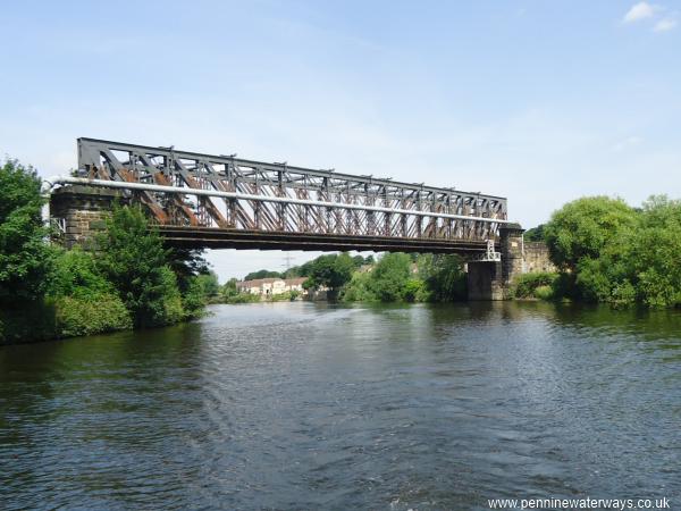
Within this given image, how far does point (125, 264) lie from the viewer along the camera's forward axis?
35.5m

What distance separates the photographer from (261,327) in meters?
43.7

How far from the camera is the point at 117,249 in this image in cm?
3628

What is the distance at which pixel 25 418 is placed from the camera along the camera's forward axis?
13.5m

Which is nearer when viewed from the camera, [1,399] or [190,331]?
[1,399]

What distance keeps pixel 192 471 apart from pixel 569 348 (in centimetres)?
1846

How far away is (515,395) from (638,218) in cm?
4611

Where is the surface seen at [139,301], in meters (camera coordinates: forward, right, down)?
(36.59, -13.05, 2.98)

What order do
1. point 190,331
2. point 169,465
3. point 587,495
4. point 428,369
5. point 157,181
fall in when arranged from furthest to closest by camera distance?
point 157,181
point 190,331
point 428,369
point 169,465
point 587,495

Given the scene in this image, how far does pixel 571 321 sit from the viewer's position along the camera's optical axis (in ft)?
119

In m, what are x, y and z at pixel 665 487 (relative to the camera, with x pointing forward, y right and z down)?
(8.56, 4.93, 3.52)

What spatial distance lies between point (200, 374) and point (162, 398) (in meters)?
3.84

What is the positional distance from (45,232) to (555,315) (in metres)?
35.5

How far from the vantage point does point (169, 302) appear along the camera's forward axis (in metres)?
40.7

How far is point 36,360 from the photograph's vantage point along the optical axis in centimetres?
2273

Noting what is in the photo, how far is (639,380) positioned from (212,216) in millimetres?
37532

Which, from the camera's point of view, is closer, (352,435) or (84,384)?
(352,435)

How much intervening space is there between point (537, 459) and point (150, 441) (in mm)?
7517

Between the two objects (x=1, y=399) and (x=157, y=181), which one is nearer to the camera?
(x=1, y=399)

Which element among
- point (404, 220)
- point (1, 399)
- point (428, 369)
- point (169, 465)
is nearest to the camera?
point (169, 465)

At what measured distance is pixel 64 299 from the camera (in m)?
32.2

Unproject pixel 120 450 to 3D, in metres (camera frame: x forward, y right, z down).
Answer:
(11.05, -4.30, 3.81)

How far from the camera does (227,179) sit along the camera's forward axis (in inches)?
1989
